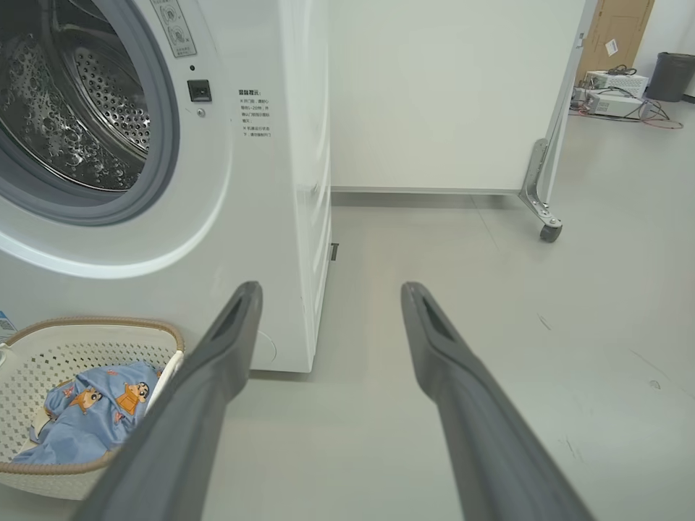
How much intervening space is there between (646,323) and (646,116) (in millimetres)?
1993

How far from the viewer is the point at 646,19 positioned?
242.0 cm

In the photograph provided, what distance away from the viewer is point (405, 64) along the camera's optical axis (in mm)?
922

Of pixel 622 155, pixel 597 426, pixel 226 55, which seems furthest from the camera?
pixel 622 155

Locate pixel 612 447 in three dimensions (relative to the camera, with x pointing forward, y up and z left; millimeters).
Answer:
(531, -273, -386)

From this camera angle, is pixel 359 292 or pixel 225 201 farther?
pixel 359 292

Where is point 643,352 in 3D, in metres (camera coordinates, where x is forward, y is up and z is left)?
(0.690, -0.169, -0.543)

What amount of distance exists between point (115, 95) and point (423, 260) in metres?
0.75

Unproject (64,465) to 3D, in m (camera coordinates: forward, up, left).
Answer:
(0.369, -0.235, 0.326)

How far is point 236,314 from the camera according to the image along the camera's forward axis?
0.09m

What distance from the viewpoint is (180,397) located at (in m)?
0.07

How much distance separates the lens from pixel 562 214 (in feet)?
3.76

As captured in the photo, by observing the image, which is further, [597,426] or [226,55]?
[597,426]

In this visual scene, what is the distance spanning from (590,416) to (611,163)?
1.30 metres

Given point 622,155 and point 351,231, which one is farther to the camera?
point 622,155

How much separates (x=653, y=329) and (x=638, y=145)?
1.36 m

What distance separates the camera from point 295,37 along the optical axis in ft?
1.17

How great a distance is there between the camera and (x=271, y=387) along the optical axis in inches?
23.71

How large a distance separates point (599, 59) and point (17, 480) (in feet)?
11.05

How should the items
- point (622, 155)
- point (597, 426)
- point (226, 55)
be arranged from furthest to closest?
point (622, 155), point (597, 426), point (226, 55)

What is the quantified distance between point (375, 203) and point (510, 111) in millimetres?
436

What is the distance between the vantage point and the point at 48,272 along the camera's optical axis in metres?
0.48

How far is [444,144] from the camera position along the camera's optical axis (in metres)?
1.03
